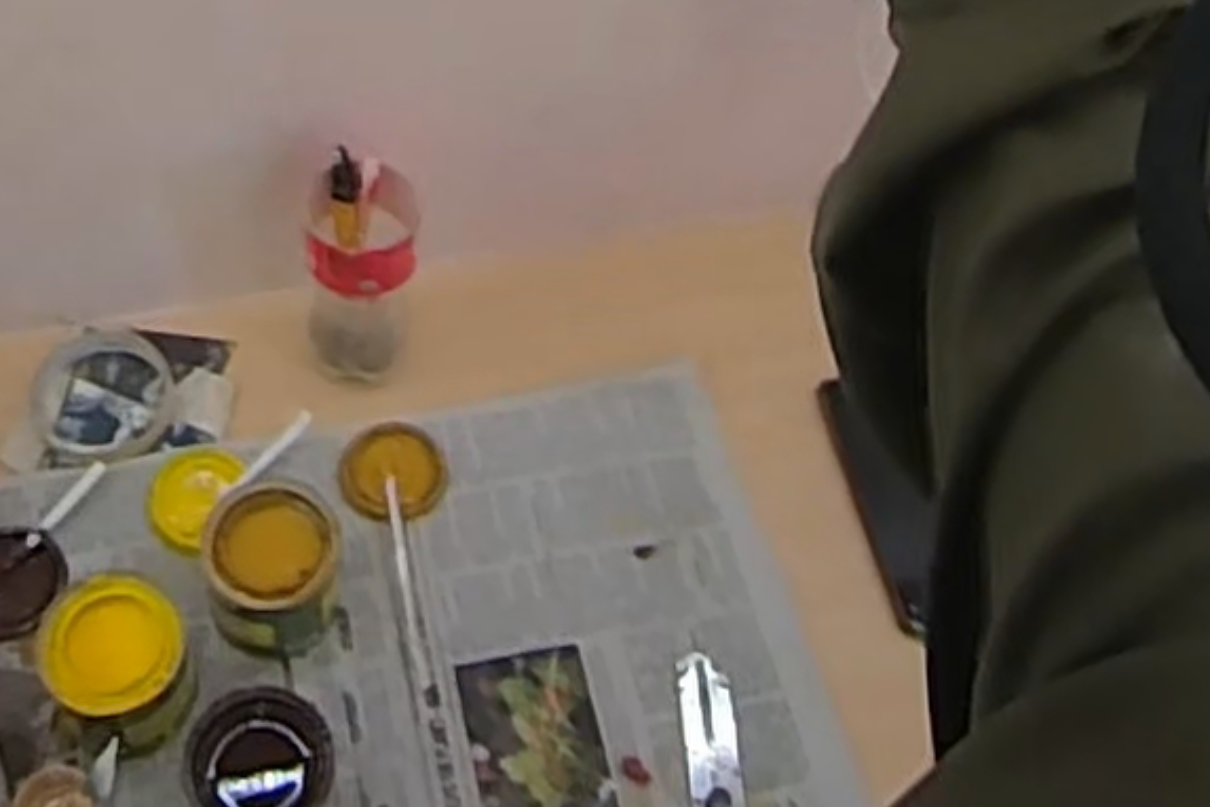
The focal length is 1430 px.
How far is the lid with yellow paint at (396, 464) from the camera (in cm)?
85.6
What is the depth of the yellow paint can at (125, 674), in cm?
73.6
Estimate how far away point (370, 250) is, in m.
0.817
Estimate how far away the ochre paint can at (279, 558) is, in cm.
77.5
